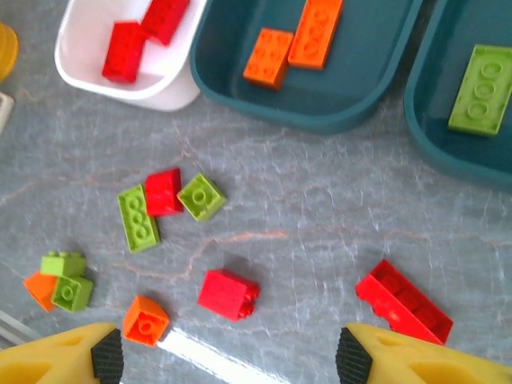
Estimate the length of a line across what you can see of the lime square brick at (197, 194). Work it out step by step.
Real size ≈ 3.6 cm
Endpoints: (188, 184), (214, 212)
Apparent size = √((214 − 188)² + (212 − 184)²) = 38 px
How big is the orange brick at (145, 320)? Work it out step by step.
Real size ≈ 3.9 cm
Endpoints: (134, 340), (156, 303)
Apparent size = √((156 − 134)² + (340 − 303)²) = 43 px
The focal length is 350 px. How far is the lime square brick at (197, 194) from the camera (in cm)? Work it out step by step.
Depth = focal length × real size ÷ apparent size = 350 × 3.6 ÷ 38 = 33.2 cm
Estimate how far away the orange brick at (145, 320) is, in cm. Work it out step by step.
Depth = focal length × real size ÷ apparent size = 350 × 3.9 ÷ 43 = 31.7 cm
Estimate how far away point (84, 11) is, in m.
0.37
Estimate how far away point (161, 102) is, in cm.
33.6
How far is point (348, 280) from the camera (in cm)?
28.7
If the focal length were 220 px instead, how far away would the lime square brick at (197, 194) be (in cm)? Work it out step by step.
Depth = focal length × real size ÷ apparent size = 220 × 3.6 ÷ 38 = 20.8 cm
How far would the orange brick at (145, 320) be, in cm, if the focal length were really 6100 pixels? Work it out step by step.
Depth = focal length × real size ÷ apparent size = 6100 × 3.9 ÷ 43 = 553.3 cm
